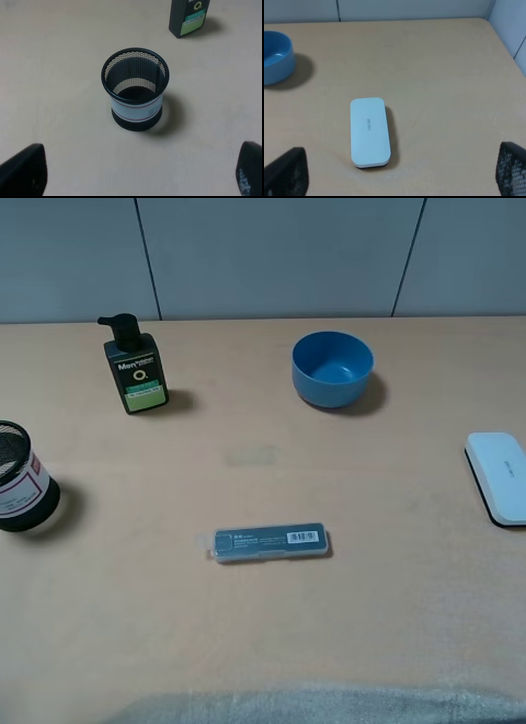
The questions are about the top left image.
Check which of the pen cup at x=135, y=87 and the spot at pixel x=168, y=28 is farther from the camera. spot at pixel x=168, y=28
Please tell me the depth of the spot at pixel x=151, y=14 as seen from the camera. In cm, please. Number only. 57.3
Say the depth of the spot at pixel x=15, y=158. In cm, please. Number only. 8.2
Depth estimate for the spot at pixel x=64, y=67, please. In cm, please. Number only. 47.1
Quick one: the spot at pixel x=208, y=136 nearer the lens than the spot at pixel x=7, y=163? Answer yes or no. No.
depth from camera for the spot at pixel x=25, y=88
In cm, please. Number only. 44.1
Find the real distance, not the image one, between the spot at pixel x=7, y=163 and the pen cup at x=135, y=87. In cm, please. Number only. 29.9
